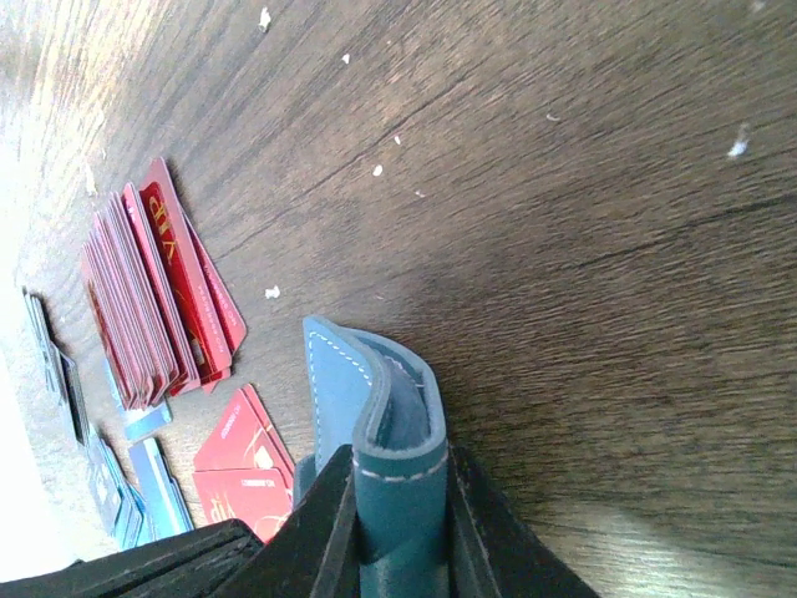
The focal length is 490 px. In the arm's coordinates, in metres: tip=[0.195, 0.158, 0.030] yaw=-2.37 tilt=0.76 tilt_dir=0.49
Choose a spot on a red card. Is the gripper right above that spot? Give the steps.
Red card: at (247, 495)
Spot straight below the gripper: (469, 432)
Offset right in the image ≈ -0.105 m
Offset up in the image ≈ -0.068 m
Image right, in the arm's axes = (cos(yaw), sin(yaw)) = (cos(-2.37), sin(-2.37)) = (-0.717, -0.697)
Image up, in the arm's axes = (-sin(yaw), cos(yaw)) = (0.697, -0.717)
Move = offset right × image right + offset up × image up = -0.105 × (-0.717, -0.697) + (-0.068) × (0.697, -0.717) = (0.028, 0.122) m
Target = tip + move = (0.195, 0.158) + (0.028, 0.122) = (0.223, 0.280) m
Length of the move = √(0.028² + 0.122²) = 0.125 m
Lined up (within 0.02 m)? 0.125 ≥ 0.02, so no
